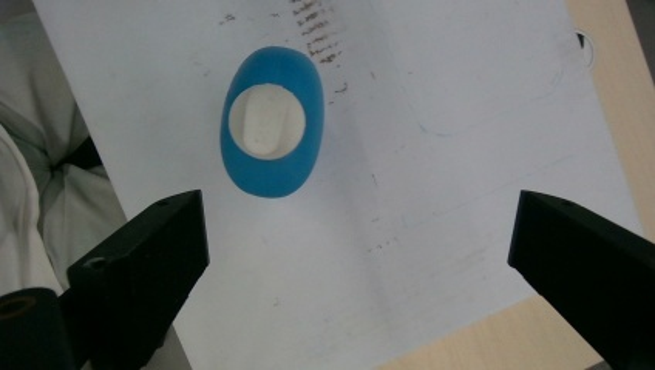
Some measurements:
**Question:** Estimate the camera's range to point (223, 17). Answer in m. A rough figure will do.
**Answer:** Around 0.32 metres

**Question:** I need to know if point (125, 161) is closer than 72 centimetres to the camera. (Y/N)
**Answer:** Y

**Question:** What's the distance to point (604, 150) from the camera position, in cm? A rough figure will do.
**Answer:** Around 36 centimetres

